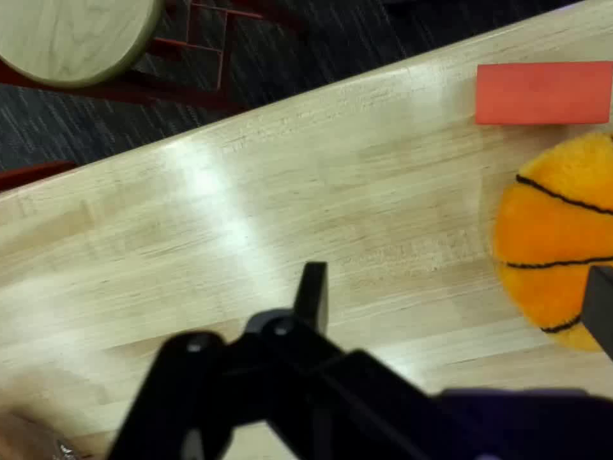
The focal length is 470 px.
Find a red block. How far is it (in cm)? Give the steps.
Location: (536, 93)
Endpoints: (476, 94), (610, 92)
Apparent size = sqrt((610 - 476)^2 + (94 - 92)^2) = 134 px
Physical size ≈ 8.0 cm
Distance = focal length * physical size / apparent size = 470 * 8.0 / 134 = 28.1 cm
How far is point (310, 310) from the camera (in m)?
0.124
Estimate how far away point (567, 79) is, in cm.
28.6
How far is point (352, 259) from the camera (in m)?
0.377
